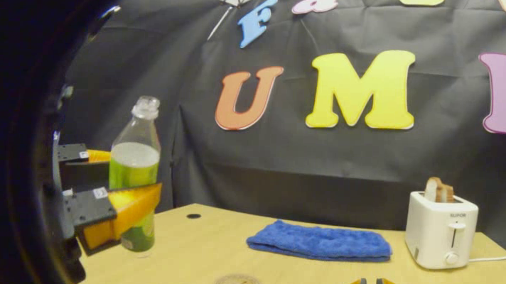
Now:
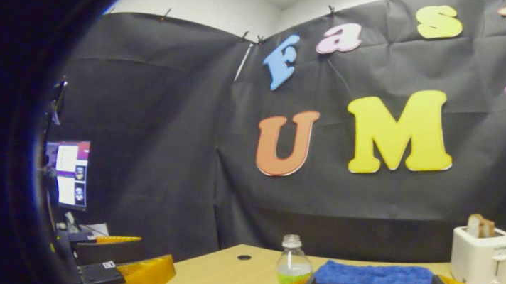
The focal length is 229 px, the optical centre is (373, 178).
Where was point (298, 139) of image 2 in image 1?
[258, 93]
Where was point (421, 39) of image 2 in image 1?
[399, 5]
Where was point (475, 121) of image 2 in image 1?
[443, 84]
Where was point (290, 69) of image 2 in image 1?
[262, 28]
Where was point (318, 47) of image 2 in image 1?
[294, 8]
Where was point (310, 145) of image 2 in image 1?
[270, 99]
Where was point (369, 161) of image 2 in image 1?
[328, 116]
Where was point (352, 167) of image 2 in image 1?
[310, 121]
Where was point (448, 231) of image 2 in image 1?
[405, 195]
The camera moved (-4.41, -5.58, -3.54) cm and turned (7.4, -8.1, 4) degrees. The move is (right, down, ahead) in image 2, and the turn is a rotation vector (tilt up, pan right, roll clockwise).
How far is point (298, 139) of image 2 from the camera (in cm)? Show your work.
Match in image 1: (258, 93)
Lens distortion: too large to triangulate
Depth by eye: about 86.0 cm
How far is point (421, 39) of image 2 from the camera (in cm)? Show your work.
Match in image 1: (399, 5)
Lens distortion: too large to triangulate
Depth by eye: about 77.6 cm
